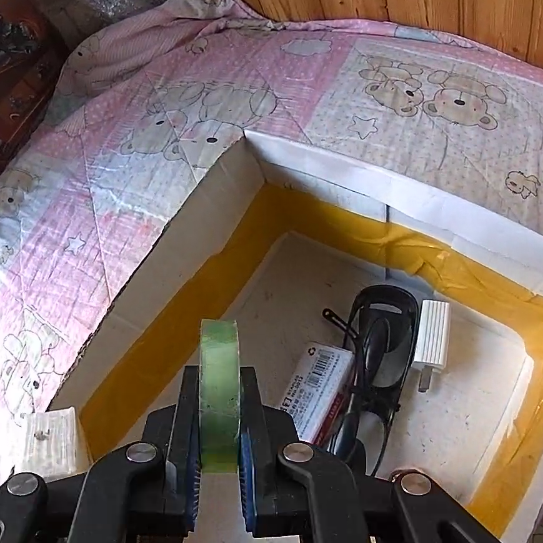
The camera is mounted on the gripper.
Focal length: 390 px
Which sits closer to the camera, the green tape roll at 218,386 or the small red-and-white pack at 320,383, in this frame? green tape roll
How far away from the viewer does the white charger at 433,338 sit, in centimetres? 21.2
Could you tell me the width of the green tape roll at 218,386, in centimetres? 1.0
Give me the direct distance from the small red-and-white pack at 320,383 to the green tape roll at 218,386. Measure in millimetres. 160
